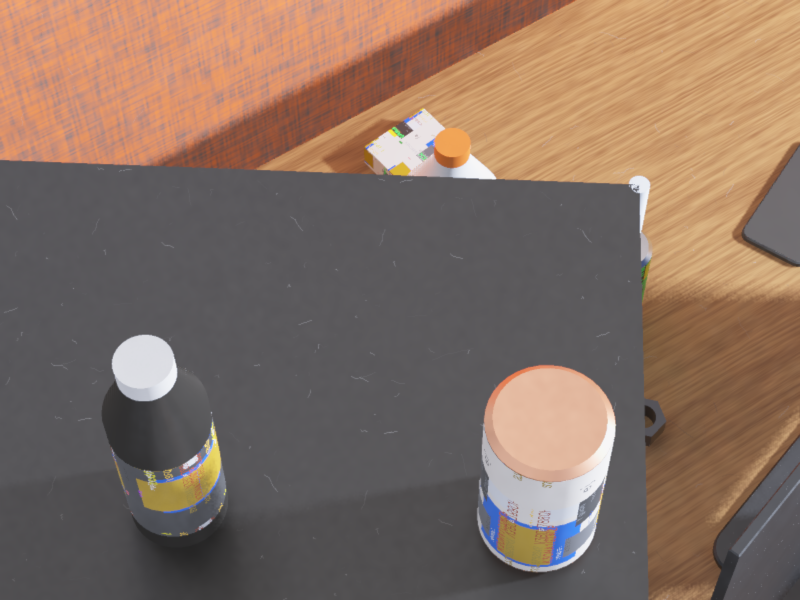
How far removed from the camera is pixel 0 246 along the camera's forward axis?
3.630ft

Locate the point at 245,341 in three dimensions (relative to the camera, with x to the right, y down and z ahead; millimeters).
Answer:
(-92, 25, 1070)

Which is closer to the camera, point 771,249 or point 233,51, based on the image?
point 771,249

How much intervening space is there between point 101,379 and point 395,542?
202 millimetres

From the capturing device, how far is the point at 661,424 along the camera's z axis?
1677 millimetres

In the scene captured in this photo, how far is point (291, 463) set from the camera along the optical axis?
1.027 meters

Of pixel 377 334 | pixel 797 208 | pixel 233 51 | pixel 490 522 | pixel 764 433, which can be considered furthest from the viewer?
pixel 233 51

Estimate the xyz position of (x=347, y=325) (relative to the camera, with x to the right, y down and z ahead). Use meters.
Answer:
(-0.031, 0.015, 1.075)

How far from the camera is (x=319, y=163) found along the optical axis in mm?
1862

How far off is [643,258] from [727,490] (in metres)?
0.230

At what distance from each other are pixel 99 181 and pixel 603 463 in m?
0.402

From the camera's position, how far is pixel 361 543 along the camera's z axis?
3.285 feet

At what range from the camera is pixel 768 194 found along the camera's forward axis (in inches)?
71.95

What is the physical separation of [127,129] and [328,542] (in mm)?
1075

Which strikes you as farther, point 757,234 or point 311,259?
point 757,234

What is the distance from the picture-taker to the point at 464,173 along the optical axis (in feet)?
4.937

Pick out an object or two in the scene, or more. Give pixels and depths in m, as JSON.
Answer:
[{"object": "bottle", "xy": [164, 445], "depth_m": 0.902}]

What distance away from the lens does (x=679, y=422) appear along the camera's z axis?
1701 mm
